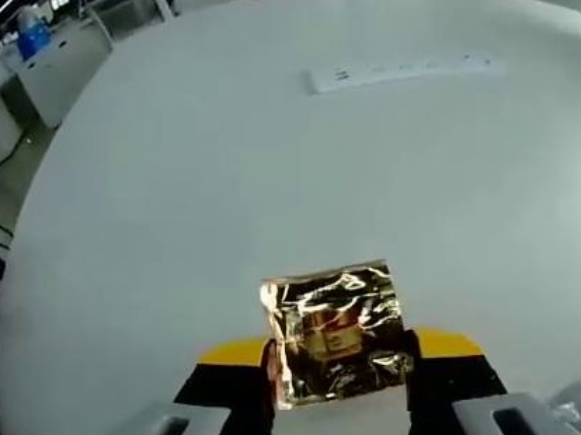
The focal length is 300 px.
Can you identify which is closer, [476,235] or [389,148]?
[476,235]

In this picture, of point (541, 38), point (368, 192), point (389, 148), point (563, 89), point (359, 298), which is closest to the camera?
point (359, 298)

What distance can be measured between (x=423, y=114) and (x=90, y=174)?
1.289 feet

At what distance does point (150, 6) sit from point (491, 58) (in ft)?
5.451

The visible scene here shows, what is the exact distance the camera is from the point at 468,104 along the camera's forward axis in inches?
10.62

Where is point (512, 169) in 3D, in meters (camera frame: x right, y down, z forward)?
(0.199, -0.042, 0.211)

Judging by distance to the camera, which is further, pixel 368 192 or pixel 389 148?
pixel 389 148

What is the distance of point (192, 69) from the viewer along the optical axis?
41.2cm

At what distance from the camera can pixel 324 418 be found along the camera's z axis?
14.1cm

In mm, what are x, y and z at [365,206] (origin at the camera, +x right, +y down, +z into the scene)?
(56, -8, 217)

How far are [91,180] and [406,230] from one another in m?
0.345

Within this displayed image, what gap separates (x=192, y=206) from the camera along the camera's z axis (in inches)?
9.70

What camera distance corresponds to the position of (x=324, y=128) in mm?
275

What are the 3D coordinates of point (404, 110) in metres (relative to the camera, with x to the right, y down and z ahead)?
(0.116, -0.111, 0.275)

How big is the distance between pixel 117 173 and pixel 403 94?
33.5 cm

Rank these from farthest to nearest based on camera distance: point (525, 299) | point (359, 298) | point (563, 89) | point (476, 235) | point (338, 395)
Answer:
point (563, 89) → point (476, 235) → point (525, 299) → point (359, 298) → point (338, 395)

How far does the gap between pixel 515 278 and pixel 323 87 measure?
0.913ft

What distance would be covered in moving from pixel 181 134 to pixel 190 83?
0.407 ft

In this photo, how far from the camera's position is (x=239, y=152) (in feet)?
0.904

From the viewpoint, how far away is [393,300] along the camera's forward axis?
124 millimetres

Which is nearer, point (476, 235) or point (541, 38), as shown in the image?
point (476, 235)

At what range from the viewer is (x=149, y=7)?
47.13 inches

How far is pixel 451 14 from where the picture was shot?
0.451 meters
